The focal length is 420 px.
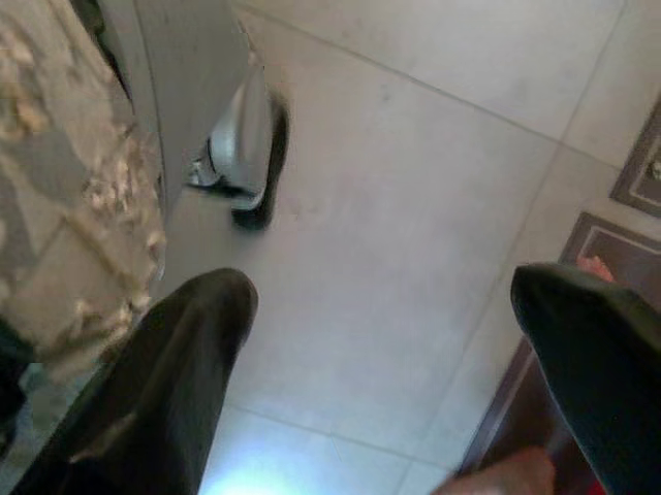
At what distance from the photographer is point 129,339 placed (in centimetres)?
6.8

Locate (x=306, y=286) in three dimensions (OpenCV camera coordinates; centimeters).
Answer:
(-3.6, 6.6, 63.8)

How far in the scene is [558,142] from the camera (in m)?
0.619

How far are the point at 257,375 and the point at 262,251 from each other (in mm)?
212

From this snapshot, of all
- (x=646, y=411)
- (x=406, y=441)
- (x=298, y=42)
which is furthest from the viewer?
(x=406, y=441)

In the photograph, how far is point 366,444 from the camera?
2.358 ft

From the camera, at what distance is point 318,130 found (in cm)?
57.3

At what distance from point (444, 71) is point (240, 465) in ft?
2.355

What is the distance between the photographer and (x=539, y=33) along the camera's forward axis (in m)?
0.584

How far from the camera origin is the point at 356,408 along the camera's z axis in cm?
69.5

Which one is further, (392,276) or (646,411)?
(392,276)

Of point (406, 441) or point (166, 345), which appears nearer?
point (166, 345)

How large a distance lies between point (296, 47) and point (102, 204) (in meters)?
0.525

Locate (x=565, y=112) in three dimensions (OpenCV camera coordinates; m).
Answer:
(0.348, -0.192, 0.610)

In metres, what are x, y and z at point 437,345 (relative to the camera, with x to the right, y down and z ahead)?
(0.175, 0.167, 0.677)

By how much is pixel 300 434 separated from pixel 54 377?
0.707 metres

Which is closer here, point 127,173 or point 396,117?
point 127,173

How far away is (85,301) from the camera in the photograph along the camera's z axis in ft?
0.259

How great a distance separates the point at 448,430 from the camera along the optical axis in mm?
718

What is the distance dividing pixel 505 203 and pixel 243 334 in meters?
0.618

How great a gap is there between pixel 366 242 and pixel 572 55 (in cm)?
40.1

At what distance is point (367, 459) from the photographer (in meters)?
0.729

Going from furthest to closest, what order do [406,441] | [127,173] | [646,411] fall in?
[406,441] > [127,173] > [646,411]
